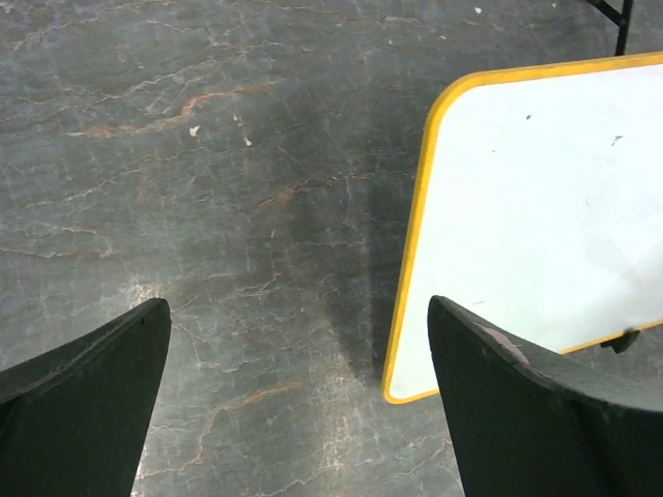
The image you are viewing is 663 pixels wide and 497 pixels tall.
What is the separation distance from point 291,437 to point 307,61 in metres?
0.342

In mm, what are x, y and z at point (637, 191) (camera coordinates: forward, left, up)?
(327, -214, 40)

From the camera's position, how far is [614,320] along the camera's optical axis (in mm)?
444

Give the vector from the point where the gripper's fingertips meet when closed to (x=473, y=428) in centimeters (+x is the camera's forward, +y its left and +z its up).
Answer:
(-3.8, -4.6, -2.5)

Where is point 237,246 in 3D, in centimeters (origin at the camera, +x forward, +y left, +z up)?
(38.7, 8.2, 0.1)

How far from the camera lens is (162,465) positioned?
35.6 cm

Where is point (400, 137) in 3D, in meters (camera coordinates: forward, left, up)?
(0.441, -0.066, 0.108)

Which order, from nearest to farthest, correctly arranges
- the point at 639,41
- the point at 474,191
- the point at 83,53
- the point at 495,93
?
1. the point at 495,93
2. the point at 474,191
3. the point at 83,53
4. the point at 639,41

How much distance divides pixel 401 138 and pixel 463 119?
208mm

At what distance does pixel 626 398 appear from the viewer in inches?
2.81

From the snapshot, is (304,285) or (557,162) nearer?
(557,162)

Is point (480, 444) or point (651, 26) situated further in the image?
point (651, 26)

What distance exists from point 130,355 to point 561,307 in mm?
373

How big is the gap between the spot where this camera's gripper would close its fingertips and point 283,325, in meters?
0.252

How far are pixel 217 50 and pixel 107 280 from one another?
0.732ft

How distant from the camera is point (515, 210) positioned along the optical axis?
0.963 feet

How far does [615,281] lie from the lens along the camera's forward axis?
39.6 cm

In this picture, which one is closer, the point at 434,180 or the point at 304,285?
the point at 434,180

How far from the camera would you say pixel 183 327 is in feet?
1.211

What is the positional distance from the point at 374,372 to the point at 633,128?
270 millimetres

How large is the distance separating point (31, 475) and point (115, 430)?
32 millimetres

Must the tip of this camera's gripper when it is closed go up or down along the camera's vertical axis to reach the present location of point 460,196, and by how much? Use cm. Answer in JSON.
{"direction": "up", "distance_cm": 5.0}

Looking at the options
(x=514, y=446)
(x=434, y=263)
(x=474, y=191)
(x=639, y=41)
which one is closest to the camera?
(x=514, y=446)

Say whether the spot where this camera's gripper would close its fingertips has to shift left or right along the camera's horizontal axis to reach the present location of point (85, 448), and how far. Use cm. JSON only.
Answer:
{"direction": "left", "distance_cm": 3.9}

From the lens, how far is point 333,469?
39.7cm

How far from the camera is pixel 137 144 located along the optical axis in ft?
1.210

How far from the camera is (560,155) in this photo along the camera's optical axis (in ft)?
0.914
